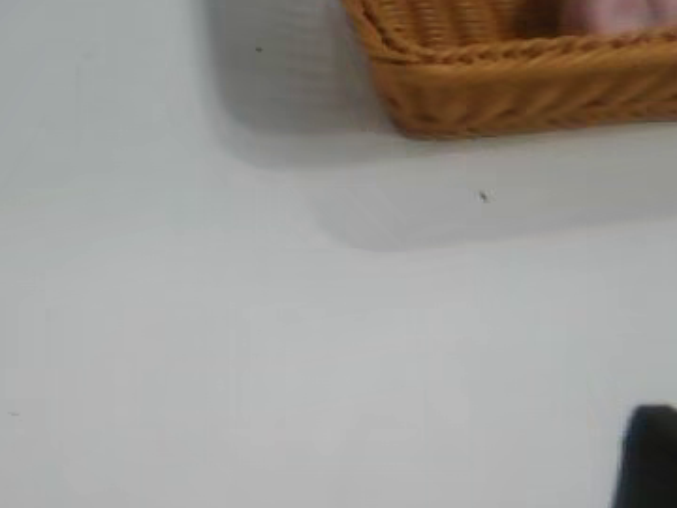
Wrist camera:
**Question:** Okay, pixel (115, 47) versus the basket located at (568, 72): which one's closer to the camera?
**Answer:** the basket located at (568, 72)

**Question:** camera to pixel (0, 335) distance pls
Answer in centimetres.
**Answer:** 37.3 cm

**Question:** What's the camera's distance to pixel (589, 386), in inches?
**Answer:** 14.7 in

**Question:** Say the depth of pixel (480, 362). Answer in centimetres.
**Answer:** 37.6 cm

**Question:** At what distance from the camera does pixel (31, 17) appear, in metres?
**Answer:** 0.477 m

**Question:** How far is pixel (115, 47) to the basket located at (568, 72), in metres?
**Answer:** 0.218 m

